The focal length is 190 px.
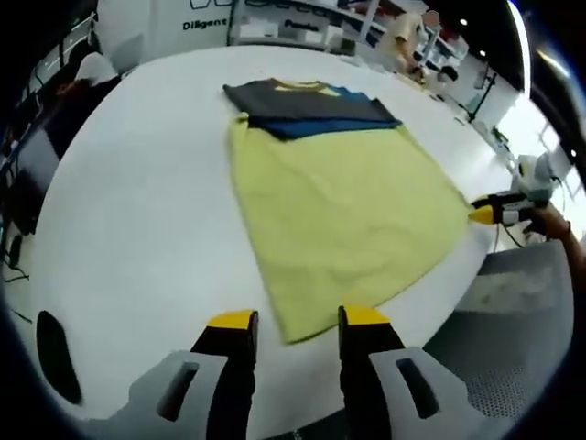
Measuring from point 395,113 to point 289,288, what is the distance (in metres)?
0.490

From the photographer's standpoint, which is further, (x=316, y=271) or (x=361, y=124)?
(x=361, y=124)

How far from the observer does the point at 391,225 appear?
187 millimetres

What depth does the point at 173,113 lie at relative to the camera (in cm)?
23.1

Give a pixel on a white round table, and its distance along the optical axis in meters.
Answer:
(137, 220), 0.135 meters

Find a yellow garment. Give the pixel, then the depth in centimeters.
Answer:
(347,216), 18.1 centimeters

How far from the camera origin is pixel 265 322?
0.120 m

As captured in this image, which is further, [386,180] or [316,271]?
[386,180]

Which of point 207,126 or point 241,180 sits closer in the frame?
point 241,180

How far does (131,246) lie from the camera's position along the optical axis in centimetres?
12.2

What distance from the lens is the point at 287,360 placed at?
10.7 centimetres

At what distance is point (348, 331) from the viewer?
8.1cm

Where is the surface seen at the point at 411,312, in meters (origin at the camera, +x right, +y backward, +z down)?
(0.104, -0.141, 0.084)

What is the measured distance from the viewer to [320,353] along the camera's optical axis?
4.47 inches

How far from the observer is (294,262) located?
0.147 m

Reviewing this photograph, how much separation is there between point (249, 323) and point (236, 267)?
0.184 feet

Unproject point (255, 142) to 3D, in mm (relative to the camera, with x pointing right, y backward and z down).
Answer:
(-49, -212, -90)

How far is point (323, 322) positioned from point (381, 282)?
62mm

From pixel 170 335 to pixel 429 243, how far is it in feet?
0.869
